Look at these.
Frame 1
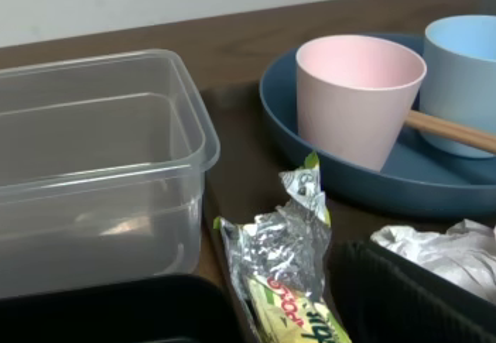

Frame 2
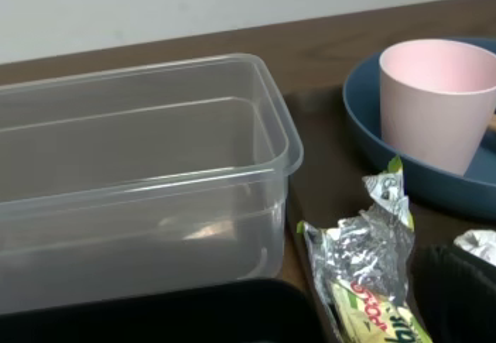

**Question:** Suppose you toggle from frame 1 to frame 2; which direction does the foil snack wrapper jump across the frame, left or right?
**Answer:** Right

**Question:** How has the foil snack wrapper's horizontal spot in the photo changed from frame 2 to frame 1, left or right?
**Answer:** Left

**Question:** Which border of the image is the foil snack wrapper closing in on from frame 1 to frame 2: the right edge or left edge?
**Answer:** Right edge

